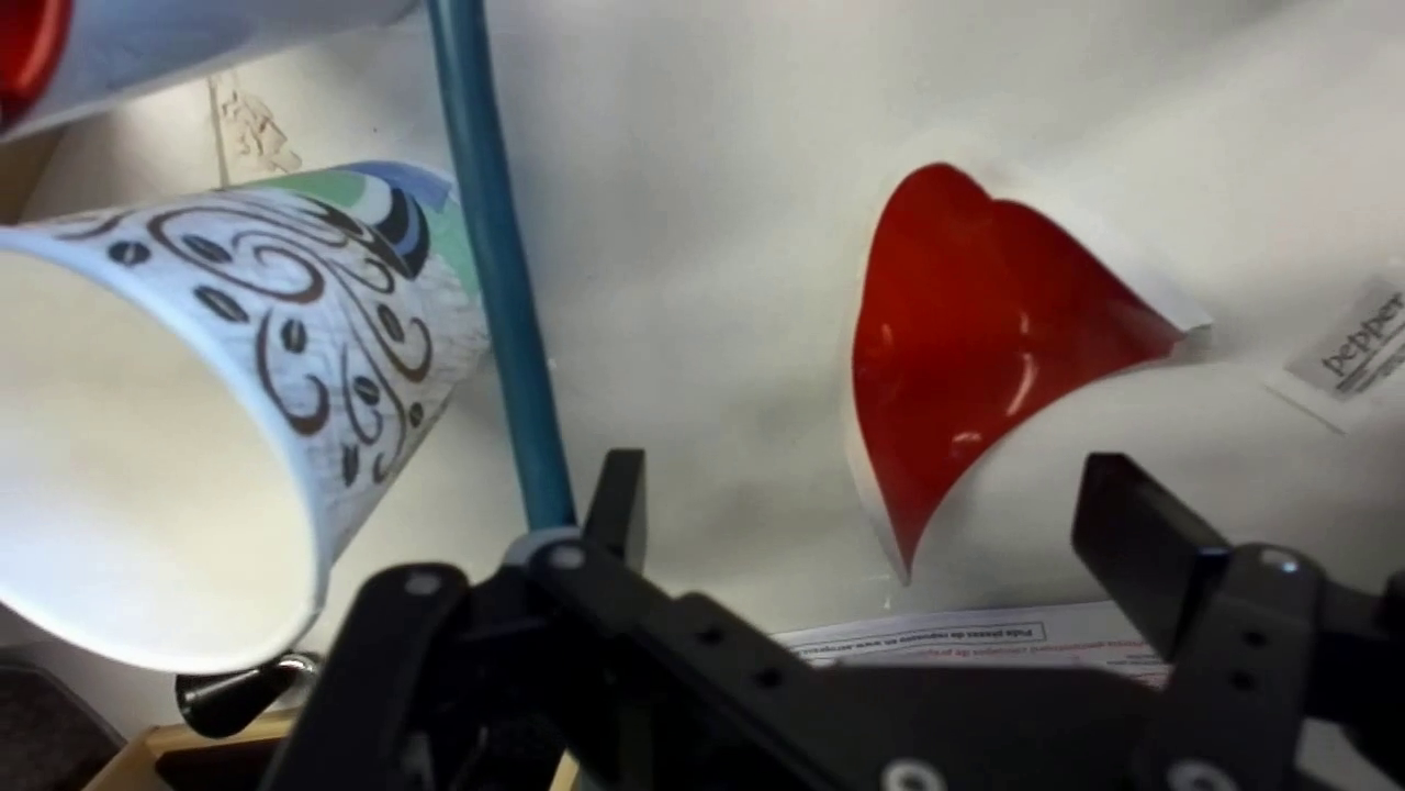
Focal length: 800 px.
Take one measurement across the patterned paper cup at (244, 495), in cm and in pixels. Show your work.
True span ≈ 9.2 cm
Edges: (244, 186), (244, 668)
Apparent span = 668 − 186 = 482 px
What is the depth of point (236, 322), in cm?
12.6
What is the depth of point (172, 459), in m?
0.177
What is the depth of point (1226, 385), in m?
0.209
